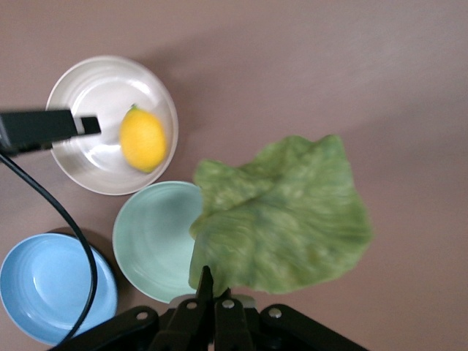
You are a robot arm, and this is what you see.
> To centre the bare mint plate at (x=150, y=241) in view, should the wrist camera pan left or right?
left
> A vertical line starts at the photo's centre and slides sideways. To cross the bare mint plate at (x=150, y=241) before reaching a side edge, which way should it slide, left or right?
left
